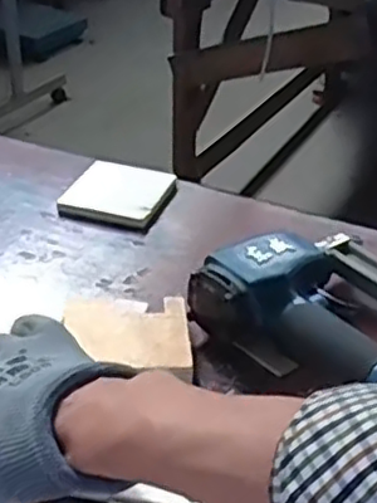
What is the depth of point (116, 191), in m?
0.765
